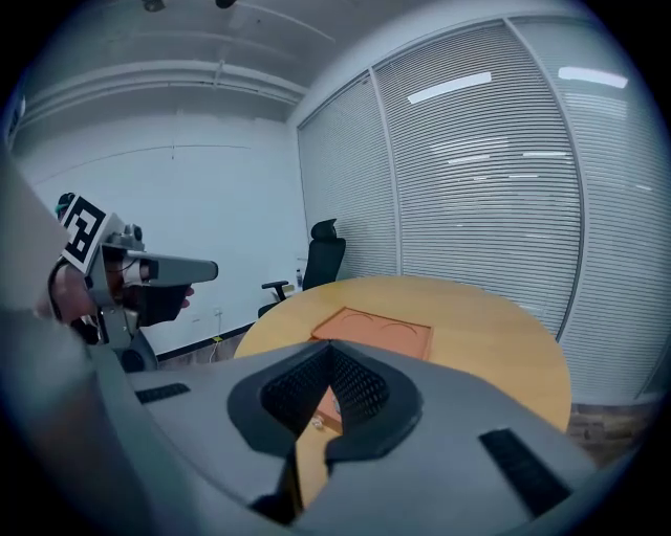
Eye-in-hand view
(1) Find the distance between pixel (449, 158) and the camera. No need to be exact.
Solution: 0.66 m
(2) Find the distance between pixel (371, 152) and the camera. No need to be exact.
Solution: 1.00 m
(3) Find the distance between pixel (263, 184) and the camera. No need to be exact.
Solution: 1.61 m
(4) Find the distance between pixel (236, 199) and the camera. No need to be exact.
Solution: 1.45 m
